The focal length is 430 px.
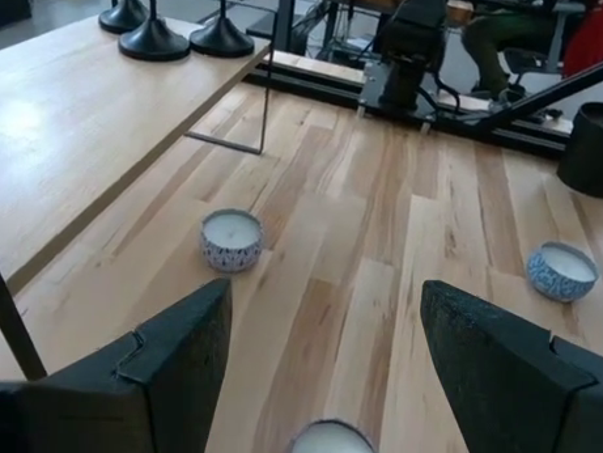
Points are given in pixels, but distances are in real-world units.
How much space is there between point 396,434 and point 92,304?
0.268 metres

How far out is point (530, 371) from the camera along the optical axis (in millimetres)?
66

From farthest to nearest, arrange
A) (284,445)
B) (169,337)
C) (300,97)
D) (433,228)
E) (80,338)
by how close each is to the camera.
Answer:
(300,97)
(433,228)
(80,338)
(284,445)
(169,337)

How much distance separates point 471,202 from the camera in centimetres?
57.0

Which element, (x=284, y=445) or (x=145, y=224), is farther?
(x=145, y=224)

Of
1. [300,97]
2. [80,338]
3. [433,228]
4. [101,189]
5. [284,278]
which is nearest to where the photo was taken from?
[101,189]

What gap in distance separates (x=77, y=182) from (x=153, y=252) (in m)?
0.175

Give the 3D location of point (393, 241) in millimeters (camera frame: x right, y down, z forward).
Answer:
(103, 17, 482)

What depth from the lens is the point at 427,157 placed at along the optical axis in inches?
25.48

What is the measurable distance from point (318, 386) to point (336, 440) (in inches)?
2.47

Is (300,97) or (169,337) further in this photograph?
(300,97)

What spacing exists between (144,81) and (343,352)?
11.33 inches

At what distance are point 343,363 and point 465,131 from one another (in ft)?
1.699

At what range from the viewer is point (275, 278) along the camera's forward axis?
41.2 centimetres

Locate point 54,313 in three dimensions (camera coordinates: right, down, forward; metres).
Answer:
(-0.205, 0.072, 0.344)

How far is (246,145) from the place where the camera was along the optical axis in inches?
23.44

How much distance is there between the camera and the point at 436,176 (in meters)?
0.609

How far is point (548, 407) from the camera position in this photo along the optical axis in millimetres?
63

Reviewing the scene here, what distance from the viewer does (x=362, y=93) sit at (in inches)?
29.29

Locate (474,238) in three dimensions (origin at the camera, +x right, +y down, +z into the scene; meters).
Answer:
(0.206, 0.015, 0.509)

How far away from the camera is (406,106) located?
0.723 m

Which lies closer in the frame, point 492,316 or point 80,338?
point 492,316

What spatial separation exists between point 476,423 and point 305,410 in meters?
0.254
